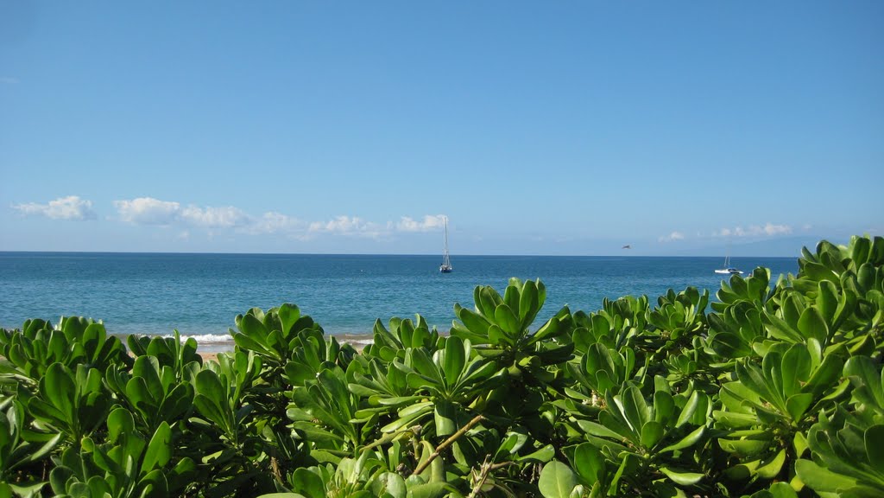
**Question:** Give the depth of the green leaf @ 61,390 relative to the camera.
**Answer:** Around 1149 mm.

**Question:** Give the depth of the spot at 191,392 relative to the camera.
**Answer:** Around 1158 mm.

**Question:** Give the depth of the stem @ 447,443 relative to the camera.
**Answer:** Around 1127 mm.

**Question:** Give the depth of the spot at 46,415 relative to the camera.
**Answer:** Around 1152 mm.

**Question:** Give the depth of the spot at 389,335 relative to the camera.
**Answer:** Around 1263 mm.

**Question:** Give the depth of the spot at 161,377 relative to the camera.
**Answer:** Around 1170 mm.

